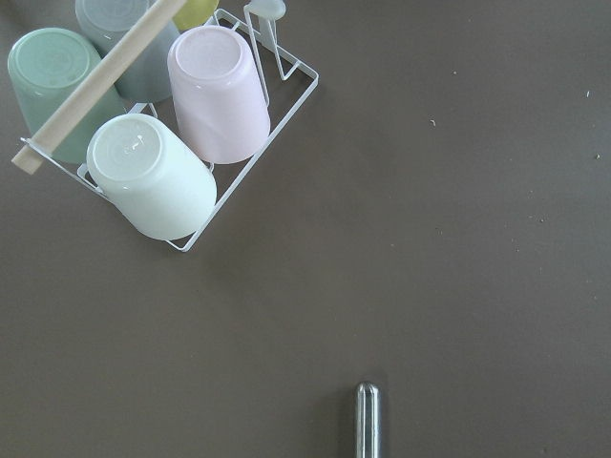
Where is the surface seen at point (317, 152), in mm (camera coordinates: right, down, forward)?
(12, -82, 457)

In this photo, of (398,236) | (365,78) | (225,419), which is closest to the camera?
(225,419)

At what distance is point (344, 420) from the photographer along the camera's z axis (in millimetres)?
410

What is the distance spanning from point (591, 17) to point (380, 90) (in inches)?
10.24

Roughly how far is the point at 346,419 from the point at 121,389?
0.685 feet

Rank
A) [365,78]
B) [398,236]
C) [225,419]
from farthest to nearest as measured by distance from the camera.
[365,78], [398,236], [225,419]

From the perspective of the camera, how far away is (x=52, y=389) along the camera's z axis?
40.7 cm

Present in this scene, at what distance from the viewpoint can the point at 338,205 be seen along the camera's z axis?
447 mm

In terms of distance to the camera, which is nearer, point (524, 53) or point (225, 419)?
point (225, 419)

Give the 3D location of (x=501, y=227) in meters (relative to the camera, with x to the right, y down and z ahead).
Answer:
(0.198, -0.004, 0.449)

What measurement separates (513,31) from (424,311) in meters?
0.326

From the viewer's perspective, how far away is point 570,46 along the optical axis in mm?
488

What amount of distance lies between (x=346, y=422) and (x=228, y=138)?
275 mm

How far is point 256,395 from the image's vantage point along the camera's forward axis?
412 millimetres

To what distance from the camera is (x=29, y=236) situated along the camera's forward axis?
43.2 centimetres

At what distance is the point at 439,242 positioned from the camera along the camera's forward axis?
44.4cm

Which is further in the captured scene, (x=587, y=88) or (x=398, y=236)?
(x=587, y=88)

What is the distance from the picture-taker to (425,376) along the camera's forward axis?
420 mm

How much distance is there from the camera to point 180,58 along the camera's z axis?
0.295m

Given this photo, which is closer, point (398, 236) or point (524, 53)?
point (398, 236)

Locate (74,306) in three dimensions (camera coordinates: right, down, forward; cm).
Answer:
(-21.9, 7.1, 42.1)

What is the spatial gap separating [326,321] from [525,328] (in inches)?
7.62

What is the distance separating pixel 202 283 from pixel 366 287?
0.158 meters
